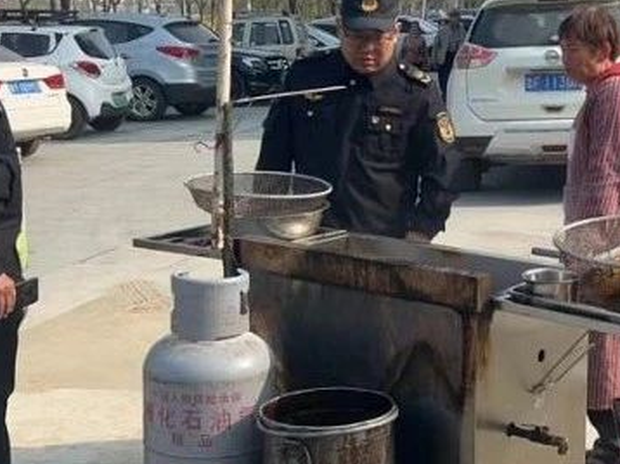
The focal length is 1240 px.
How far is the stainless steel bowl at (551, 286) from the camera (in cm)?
308.8
